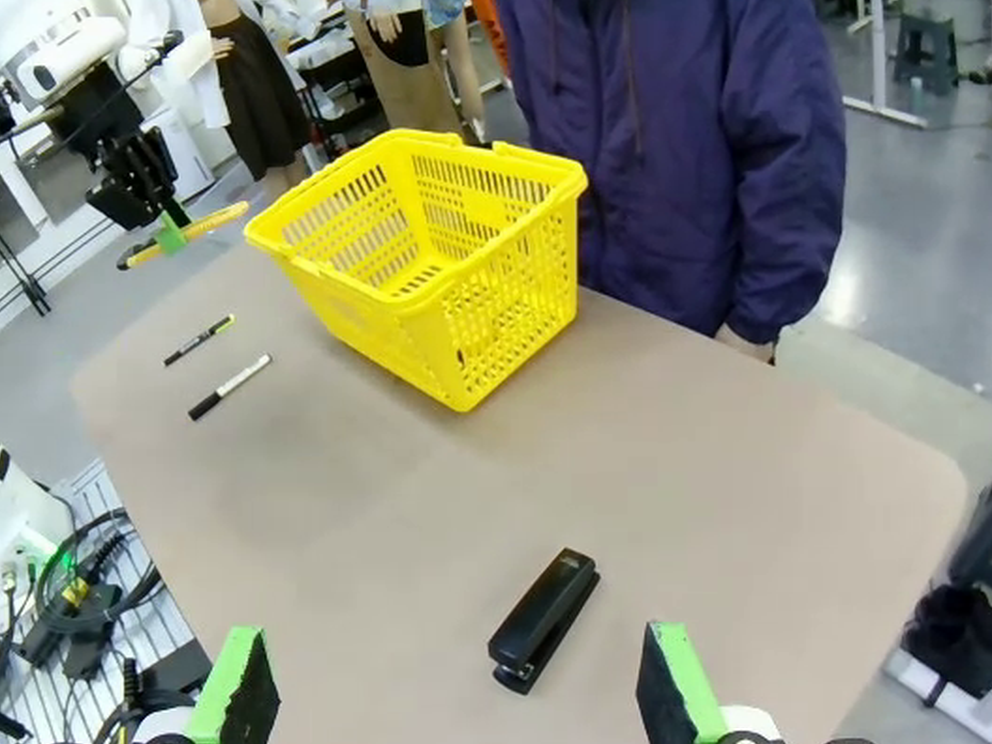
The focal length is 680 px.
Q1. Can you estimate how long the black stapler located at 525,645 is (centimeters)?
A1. 12.0

